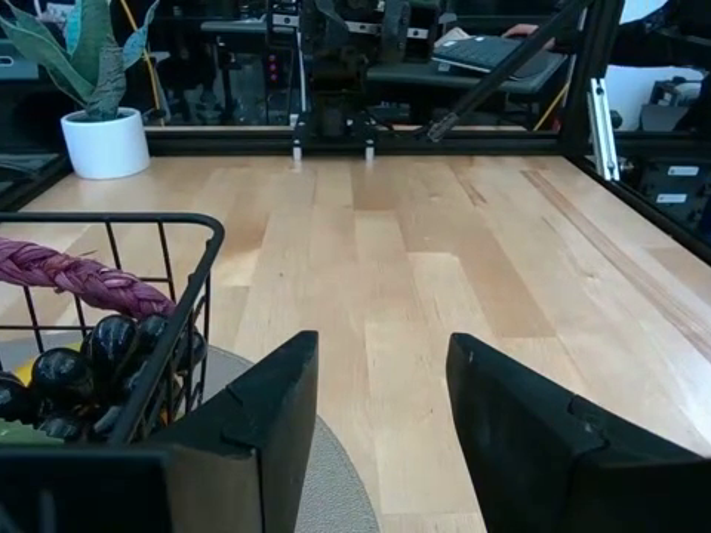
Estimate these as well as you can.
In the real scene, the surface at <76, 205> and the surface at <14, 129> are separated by 281.0 cm, point to point.
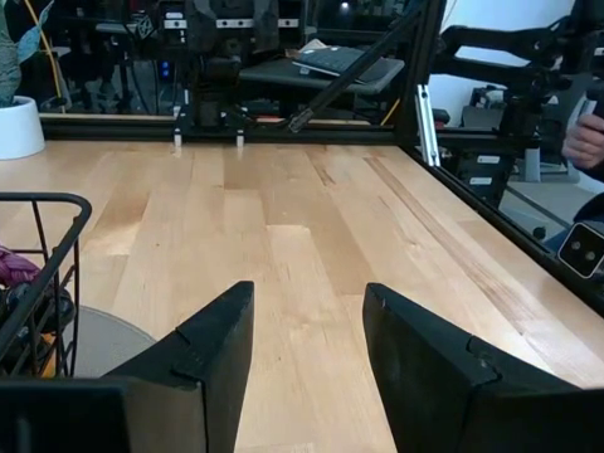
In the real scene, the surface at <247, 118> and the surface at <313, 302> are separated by 52.2 cm, point to point.
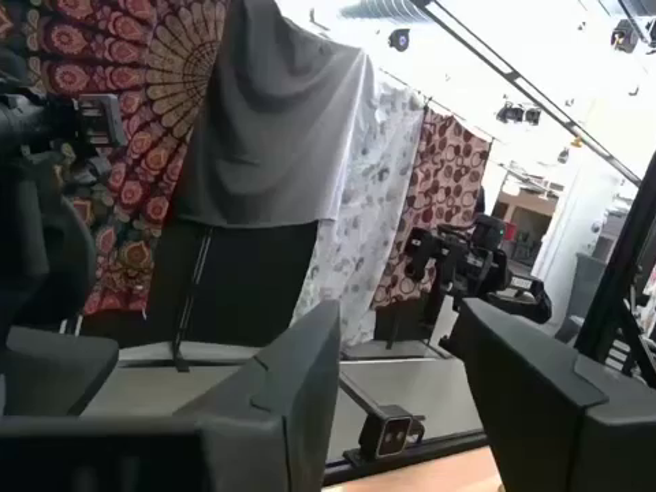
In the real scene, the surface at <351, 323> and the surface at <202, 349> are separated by 101.5 cm, point to point.
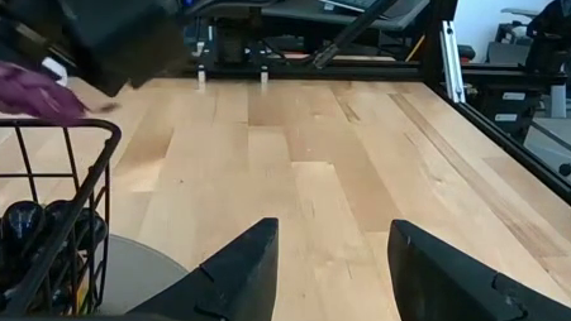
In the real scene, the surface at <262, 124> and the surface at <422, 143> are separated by 23.2 cm, point to point.
